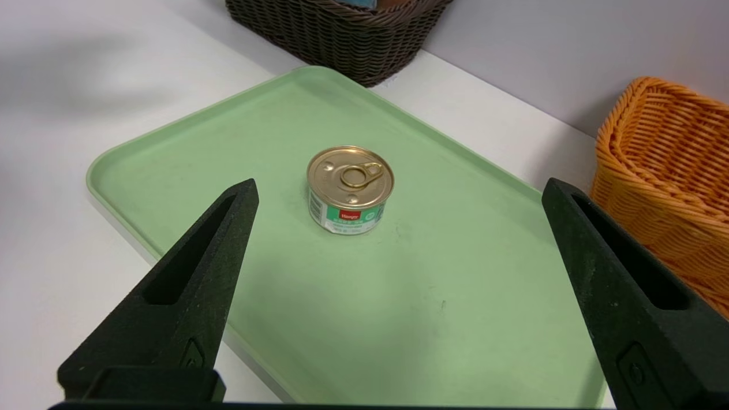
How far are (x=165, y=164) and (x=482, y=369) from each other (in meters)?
0.287

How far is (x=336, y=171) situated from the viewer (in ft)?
0.933

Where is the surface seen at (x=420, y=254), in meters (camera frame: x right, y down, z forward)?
(0.043, 0.038, 0.287)

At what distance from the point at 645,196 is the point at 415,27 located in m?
0.274

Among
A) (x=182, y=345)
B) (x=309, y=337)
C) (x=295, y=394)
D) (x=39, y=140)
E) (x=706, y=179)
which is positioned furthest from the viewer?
(x=706, y=179)

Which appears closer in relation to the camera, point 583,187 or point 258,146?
point 258,146

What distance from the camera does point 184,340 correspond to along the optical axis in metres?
0.070

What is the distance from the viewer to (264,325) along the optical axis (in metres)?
0.234

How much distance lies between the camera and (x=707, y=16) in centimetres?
32.9

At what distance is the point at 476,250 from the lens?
11.70 inches

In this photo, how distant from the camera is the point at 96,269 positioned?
244 mm

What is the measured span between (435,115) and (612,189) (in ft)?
0.642

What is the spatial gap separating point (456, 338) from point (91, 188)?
11.01 inches

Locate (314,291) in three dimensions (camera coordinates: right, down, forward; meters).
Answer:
(-0.034, 0.059, 0.255)

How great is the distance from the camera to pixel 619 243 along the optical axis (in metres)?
0.089

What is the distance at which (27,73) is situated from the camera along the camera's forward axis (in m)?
0.363

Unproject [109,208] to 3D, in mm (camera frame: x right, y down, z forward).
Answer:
(-180, 2, 264)

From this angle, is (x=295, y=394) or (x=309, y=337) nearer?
(x=295, y=394)

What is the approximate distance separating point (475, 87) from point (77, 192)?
16.91 inches

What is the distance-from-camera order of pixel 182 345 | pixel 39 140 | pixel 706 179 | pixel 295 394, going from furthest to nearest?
pixel 706 179
pixel 39 140
pixel 295 394
pixel 182 345

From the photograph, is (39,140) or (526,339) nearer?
(526,339)

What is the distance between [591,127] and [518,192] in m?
0.172

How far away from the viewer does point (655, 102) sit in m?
0.369
